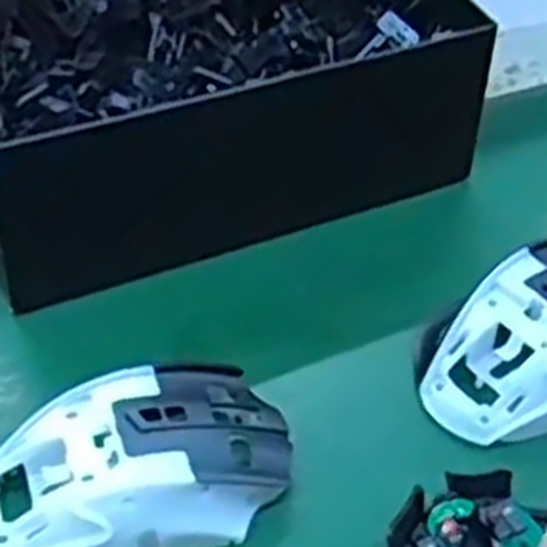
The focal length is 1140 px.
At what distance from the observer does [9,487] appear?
412mm

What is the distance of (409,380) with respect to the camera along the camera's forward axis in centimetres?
46.0

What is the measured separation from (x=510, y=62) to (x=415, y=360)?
0.763 ft

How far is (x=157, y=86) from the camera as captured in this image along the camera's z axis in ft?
1.650

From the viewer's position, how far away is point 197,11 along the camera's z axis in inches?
21.23

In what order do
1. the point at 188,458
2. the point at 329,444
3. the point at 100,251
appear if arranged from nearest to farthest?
the point at 188,458 < the point at 329,444 < the point at 100,251

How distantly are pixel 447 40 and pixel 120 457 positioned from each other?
0.763 ft

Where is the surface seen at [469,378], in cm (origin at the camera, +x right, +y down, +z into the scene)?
(7.8, 4.2, 45.2)

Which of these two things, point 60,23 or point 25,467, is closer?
point 25,467

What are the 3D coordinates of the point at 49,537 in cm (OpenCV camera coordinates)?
(-7.7, 9.1, 39.4)

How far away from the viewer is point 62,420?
41.1 cm

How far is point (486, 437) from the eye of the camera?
0.438 meters

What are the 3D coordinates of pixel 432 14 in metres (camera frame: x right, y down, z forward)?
(0.074, -0.120, 0.530)

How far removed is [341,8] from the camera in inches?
20.72

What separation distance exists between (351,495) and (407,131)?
184 millimetres

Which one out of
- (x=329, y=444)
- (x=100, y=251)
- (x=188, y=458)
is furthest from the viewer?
(x=100, y=251)

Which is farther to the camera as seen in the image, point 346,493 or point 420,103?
point 420,103

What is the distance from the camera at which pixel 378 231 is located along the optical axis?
546 mm

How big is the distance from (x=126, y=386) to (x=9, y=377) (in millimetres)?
68

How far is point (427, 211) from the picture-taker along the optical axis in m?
0.561

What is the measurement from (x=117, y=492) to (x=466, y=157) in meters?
0.256

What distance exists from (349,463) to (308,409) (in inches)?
1.11

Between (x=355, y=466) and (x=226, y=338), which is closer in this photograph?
(x=355, y=466)
